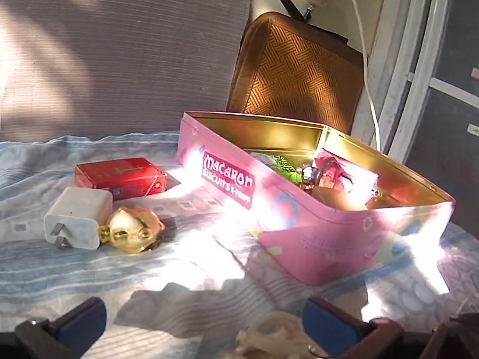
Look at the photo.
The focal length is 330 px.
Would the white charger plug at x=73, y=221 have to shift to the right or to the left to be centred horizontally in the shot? right
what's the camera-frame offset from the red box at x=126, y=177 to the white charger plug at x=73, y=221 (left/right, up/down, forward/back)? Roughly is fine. left 20 millimeters, down 45 millimeters, back 90 millimeters
